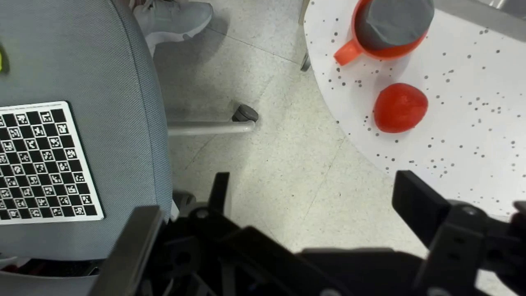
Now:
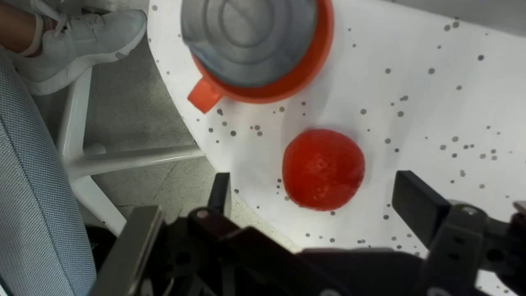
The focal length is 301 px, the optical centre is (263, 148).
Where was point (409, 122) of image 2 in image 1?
[452, 86]
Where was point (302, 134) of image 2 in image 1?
[391, 86]
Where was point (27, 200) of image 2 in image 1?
[143, 135]
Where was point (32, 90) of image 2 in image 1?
hidden
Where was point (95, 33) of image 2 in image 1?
[171, 15]
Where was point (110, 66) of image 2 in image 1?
[166, 46]
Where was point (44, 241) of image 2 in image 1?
[148, 168]
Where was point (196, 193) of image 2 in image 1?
[225, 167]
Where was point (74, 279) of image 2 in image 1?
[162, 203]
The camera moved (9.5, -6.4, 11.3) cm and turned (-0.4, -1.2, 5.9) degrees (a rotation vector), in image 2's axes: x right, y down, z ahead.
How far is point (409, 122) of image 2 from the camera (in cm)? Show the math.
Same point in image 1: (452, 86)
Lens distortion: small
With the camera's turn undone = (452, 86) rotated by (0.4, 1.2, -5.9) degrees = (454, 63)
Disparity in y = 63 - 122 = -59 px
Pixels from centre = 63 - 148 = -85 px
Depth = (focal length · move down - pixels from centre · move ahead) / disparity = (301 · (-6.4) - (-85) · 11.3) / (-59) = (-1926.4 - (-960.5)) / (-59) = -965.9 / (-59) = 16.4 cm
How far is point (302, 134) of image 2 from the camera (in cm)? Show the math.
Same point in image 1: (391, 86)
Lens distortion: small
With the camera's turn undone = (391, 86) rotated by (0.4, 1.2, -5.9) degrees = (391, 70)
Disparity in x = 391 - 302 = 89 px
Pixels from centre = 391 - 263 = 128 px
Depth = (focal length · move right - pixels from centre · move ahead) / disparity = (301 · 9.5 - 128 · 11.3) / 89 = (2859.5 - 1446.4) / 89 = 1413.1 / 89 = 15.9 cm
